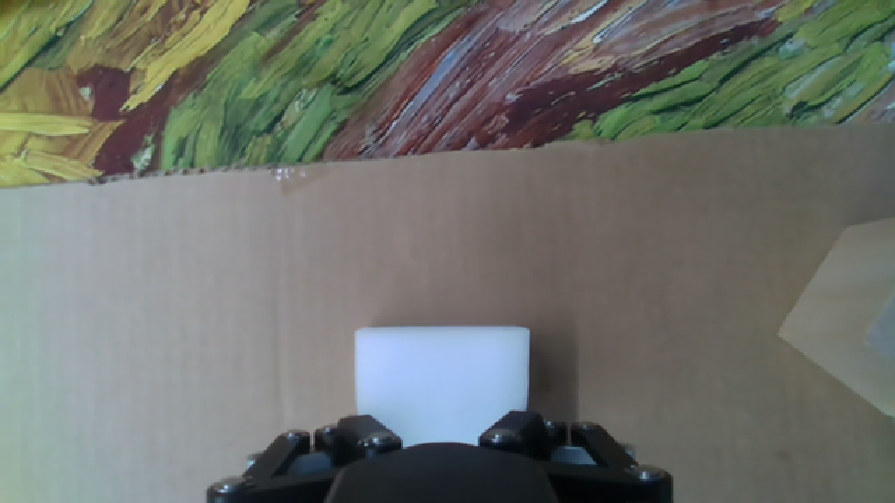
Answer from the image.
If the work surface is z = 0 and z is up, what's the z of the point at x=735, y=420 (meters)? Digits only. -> 0.000
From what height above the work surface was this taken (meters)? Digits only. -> 0.280
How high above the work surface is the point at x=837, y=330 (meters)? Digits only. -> 0.040
